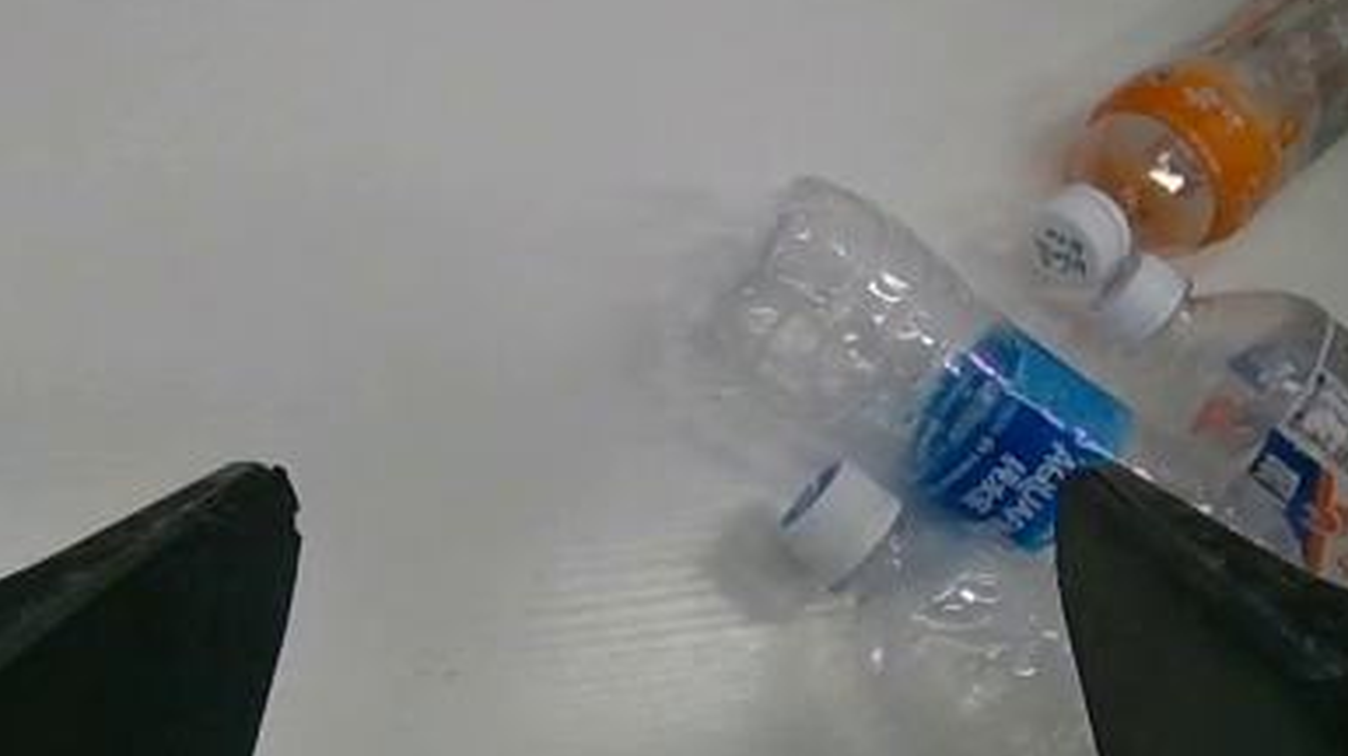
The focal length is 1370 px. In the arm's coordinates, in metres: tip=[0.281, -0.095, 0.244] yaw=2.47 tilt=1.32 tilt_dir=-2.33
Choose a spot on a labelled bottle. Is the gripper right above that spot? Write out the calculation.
Labelled bottle: pixel (1199, 138)
Going straight down, the gripper lands at: (401, 738)
Error right in the picture ≈ 0.226 m
Error up in the picture ≈ 0.188 m
Picture right, in the arm's axes = (cos(yaw), sin(yaw)) = (cos(2.47), sin(2.47)) = (-0.783, 0.622)
Picture up, in the arm's axes = (-sin(yaw), cos(yaw)) = (-0.622, -0.783)
Move = error right × picture right + error up × picture up = 0.226 × (-0.783, 0.622) + 0.188 × (-0.622, -0.783) = (-0.294, -0.007) m
Target = tip + move = (0.281, -0.095) + (-0.294, -0.007) = (-0.013, -0.102) m
Distance to move = √((-0.294)² + (-0.007)²) = 0.294 m
Lined up (within 0.02 m)? 0.294 ≥ 0.02, so no
